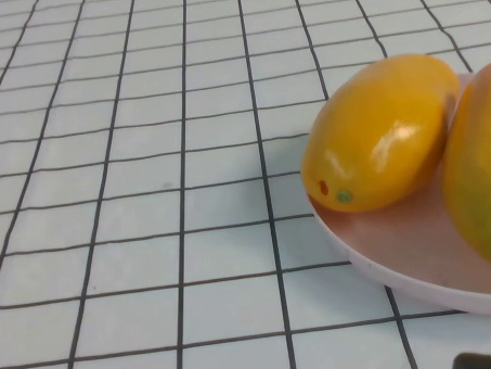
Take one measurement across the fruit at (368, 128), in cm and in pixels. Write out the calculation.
Actual size ≈ 6.1 cm
Endpoints: (319, 114), (443, 150)
Size in the image = √((443 − 319)² + (150 − 114)²) = 129 px
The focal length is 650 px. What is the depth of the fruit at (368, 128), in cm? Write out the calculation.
Distance from the camera = focal length × actual size ÷ size in the image = 650 × 6.1 ÷ 129 = 30.7 cm
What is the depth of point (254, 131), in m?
0.416
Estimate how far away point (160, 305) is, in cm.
31.3
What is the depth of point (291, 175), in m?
0.376
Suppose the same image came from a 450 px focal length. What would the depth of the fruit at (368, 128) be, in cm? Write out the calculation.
Distance from the camera = focal length × actual size ÷ size in the image = 450 × 6.1 ÷ 129 = 21.3 cm
